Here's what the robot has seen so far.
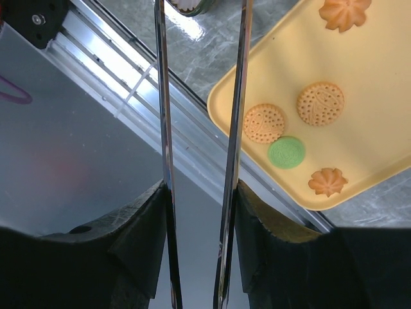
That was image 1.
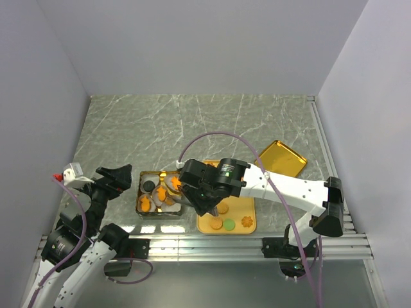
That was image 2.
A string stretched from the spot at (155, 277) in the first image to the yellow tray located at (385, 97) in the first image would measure 0.283 m.
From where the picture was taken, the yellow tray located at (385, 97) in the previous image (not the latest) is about 0.263 m away.
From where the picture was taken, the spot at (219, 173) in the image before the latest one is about 0.351 m away.
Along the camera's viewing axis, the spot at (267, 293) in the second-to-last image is 0.069 m out.
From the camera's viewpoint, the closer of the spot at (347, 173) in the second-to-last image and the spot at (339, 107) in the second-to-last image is the spot at (339, 107) in the second-to-last image.
